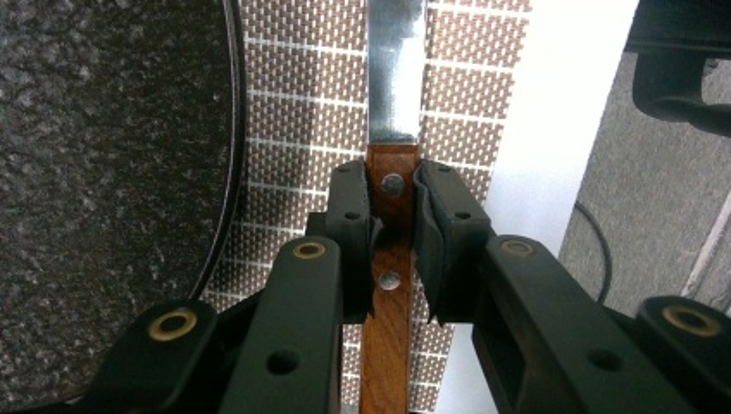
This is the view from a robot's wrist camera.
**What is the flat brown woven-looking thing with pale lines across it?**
A placemat or woven mat

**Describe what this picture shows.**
A dark gripper holds the riveted wooden handle of a metal-bladed utensil over a brown and white patterned mat, with a dark speckled round object to the left.

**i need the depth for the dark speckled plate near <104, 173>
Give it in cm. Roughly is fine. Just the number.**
10

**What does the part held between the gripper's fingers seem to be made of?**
It seems to be made of reddish-brown wood with metal rivets.

